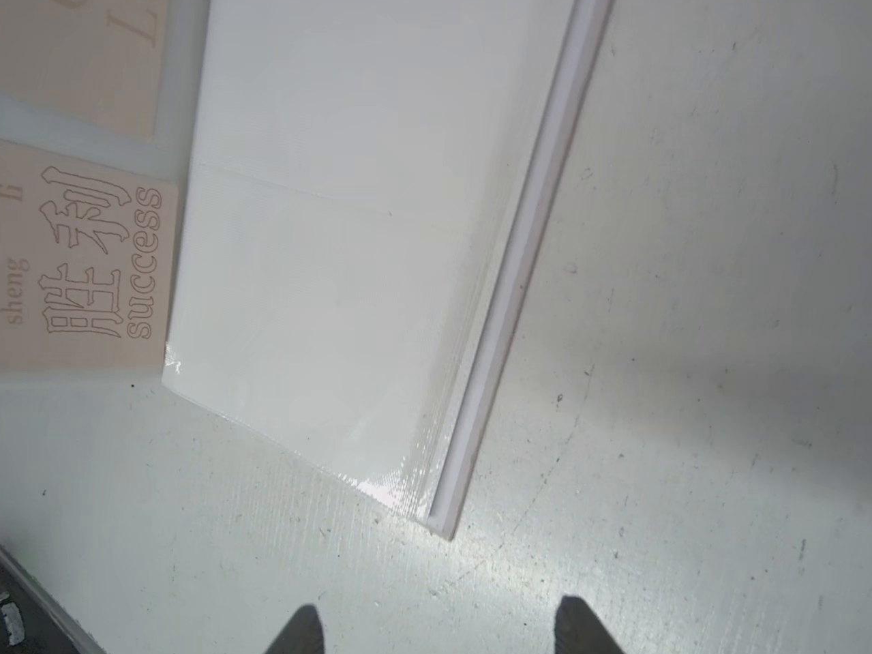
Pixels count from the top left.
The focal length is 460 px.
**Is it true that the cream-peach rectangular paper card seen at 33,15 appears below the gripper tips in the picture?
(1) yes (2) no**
2

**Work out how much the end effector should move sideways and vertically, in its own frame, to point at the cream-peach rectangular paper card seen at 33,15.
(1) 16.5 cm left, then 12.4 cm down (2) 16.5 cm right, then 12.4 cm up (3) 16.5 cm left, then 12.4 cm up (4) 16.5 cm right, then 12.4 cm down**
3

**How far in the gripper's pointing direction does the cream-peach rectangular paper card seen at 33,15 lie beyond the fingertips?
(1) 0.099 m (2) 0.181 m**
2

